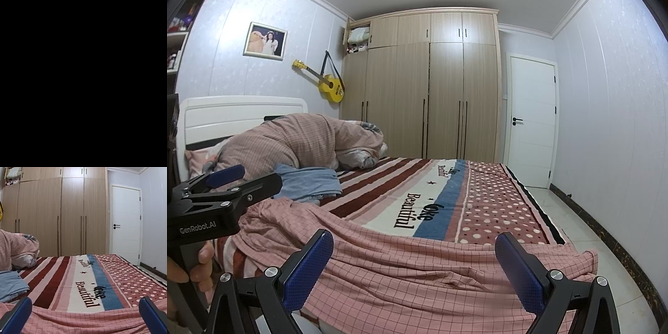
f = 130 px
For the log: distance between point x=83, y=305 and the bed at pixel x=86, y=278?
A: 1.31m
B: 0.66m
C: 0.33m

C

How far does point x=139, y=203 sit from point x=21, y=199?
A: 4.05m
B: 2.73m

B

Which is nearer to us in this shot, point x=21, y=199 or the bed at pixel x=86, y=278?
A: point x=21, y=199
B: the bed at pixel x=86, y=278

B

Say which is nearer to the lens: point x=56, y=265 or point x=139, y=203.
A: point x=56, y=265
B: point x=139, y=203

A

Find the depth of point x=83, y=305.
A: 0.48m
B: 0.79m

A

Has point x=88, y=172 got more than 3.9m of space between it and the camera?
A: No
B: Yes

A

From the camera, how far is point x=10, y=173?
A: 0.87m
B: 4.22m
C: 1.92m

C

